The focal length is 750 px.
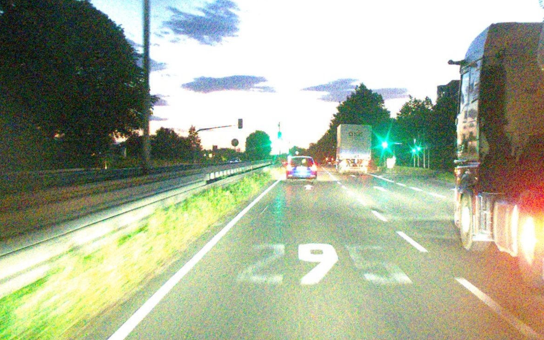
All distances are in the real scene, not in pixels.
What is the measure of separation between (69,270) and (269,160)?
51.1 meters

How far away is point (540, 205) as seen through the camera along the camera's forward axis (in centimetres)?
870

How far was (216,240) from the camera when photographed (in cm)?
1366

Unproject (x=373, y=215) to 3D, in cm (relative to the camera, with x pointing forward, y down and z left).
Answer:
(1964, 114, -268)

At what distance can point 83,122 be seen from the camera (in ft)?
188

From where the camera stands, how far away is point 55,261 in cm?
716

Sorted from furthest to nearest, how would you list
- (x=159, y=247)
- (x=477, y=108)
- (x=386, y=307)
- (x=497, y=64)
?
1. (x=477, y=108)
2. (x=497, y=64)
3. (x=159, y=247)
4. (x=386, y=307)

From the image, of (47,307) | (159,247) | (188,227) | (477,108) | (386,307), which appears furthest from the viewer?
(188,227)

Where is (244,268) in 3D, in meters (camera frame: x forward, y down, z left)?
(10.35, 1.30, 0.37)

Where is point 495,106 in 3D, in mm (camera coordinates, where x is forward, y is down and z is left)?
(11072, -909, -3362)

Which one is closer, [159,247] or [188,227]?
[159,247]

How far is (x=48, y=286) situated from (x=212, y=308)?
1751 mm

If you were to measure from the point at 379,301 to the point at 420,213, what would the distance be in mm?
12893

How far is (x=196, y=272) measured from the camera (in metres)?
10.0

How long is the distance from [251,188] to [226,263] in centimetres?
1844

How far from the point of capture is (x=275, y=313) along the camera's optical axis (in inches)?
294

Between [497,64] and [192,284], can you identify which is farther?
[497,64]

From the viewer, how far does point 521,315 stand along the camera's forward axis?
285 inches

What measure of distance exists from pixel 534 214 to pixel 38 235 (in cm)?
567

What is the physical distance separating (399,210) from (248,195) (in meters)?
6.35

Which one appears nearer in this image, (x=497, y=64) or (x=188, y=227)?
(x=497, y=64)

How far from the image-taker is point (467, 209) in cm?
1291

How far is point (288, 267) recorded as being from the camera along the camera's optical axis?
1038 centimetres
